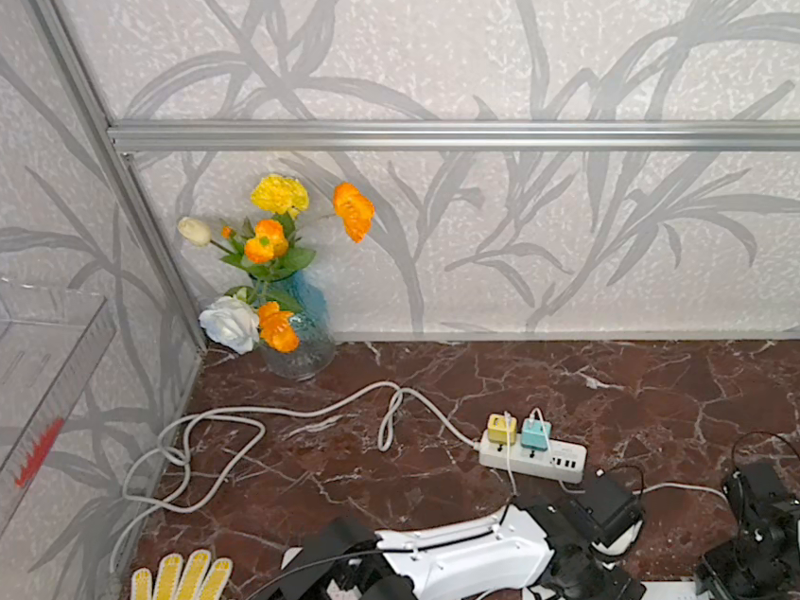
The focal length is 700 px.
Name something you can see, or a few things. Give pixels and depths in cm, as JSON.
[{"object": "flower bouquet in vase", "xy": [281, 313], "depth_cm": 89.9}]
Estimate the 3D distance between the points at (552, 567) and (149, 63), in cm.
81.4
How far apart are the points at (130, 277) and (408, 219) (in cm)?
43.1
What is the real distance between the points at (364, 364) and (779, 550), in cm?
75.3
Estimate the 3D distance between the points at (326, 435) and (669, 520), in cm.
54.3
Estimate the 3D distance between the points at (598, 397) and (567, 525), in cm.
49.2
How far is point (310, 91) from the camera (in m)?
0.932
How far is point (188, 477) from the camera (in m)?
1.044
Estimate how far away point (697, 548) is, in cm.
97.1
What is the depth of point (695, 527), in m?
0.994
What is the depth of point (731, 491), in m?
0.801
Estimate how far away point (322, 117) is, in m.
0.958
